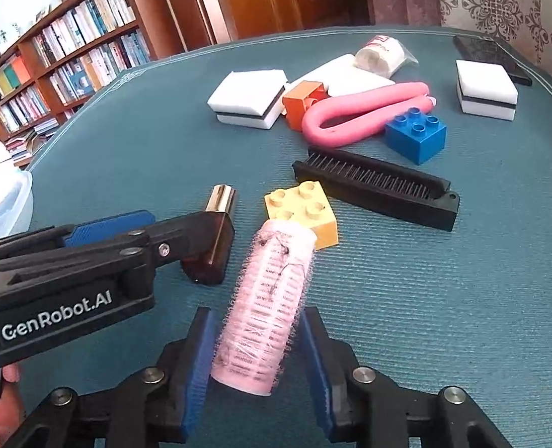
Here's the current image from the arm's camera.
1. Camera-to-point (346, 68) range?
approximately 26.1 centimeters
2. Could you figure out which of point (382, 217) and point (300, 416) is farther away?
point (382, 217)
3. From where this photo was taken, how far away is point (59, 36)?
approximately 104.2 centimeters
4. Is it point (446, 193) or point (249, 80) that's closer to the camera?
point (446, 193)
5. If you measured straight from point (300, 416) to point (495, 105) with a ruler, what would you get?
approximately 24.9 centimeters
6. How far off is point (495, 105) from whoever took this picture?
approximately 18.4 centimeters
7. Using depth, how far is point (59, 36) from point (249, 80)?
approximately 154.5 centimeters
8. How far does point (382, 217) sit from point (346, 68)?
approximately 17.4 centimeters
